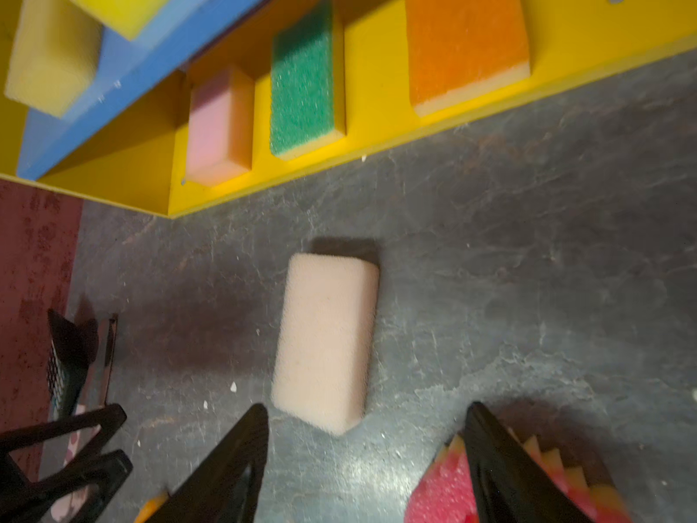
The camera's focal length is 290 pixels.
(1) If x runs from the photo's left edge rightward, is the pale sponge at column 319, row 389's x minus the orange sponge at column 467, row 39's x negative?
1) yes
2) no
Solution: 1)
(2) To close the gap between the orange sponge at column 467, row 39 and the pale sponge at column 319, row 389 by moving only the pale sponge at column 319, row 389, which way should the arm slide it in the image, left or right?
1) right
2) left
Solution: 1)
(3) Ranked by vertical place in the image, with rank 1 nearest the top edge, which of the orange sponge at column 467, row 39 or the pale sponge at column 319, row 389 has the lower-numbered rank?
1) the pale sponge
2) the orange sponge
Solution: 2)
